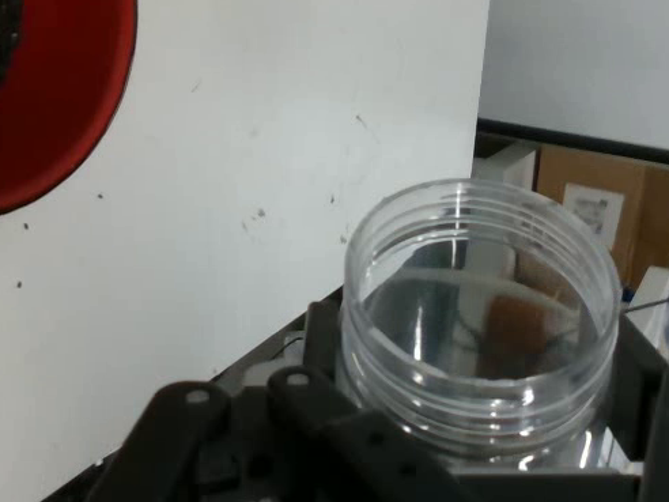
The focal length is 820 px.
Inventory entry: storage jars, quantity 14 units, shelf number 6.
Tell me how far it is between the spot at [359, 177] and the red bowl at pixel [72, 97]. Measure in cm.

37.0

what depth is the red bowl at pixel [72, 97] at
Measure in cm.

35.6

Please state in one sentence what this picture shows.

The picture shows a black gripper holding a clear, open jar near a white table on which a red bowl is partly visible.

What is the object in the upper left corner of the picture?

A red bowl

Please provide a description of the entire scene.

A black gripper holds an open, clear plastic jar beside a white work surface. Part of a red bowl with dark contents is visible in the upper left corner, and small dark specks are scattered on the surface. A cardboard box and other items can be seen in the background on the right.

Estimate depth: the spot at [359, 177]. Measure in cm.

70.1

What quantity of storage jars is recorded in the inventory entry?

The recorded quantity is 14 units.

